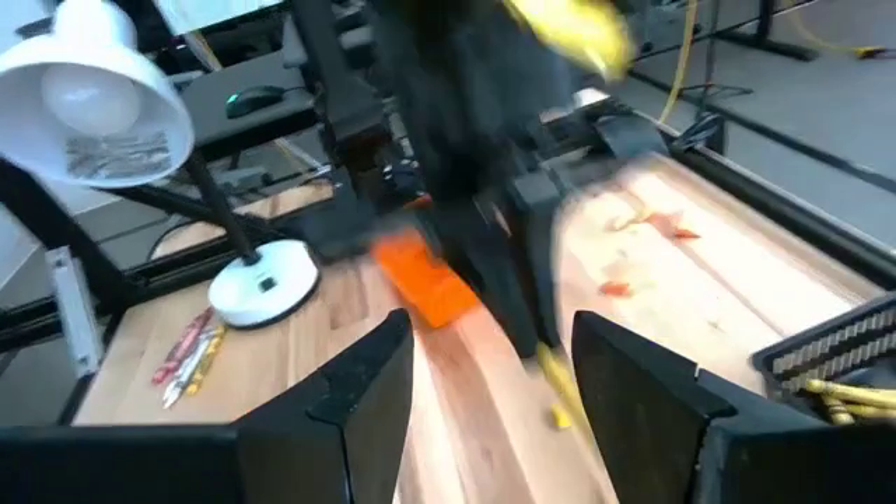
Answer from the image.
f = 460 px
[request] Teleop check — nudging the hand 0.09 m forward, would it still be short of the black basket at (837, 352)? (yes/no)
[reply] yes
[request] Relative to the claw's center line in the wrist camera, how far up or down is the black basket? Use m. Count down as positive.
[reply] 0.112
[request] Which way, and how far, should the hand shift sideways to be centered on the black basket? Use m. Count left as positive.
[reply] -0.243
